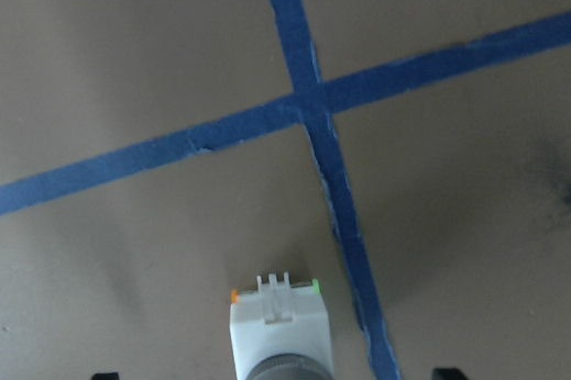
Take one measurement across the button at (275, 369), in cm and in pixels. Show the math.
Real size ≈ 2.8 cm
Edge pixels: (236, 374), (333, 364)
Size in the image = √((333 − 236)² + (374 − 364)²) = 98 px
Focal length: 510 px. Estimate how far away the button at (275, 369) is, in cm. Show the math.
Distance = focal length × real size / size in the image = 510 × 2.8 / 98 = 14.6 cm
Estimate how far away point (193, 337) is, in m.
0.19
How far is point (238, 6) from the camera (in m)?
0.16
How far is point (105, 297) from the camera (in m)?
0.18
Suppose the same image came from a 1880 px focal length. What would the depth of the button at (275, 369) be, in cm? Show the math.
Distance = focal length × real size / size in the image = 1880 × 2.8 / 98 = 53.7 cm
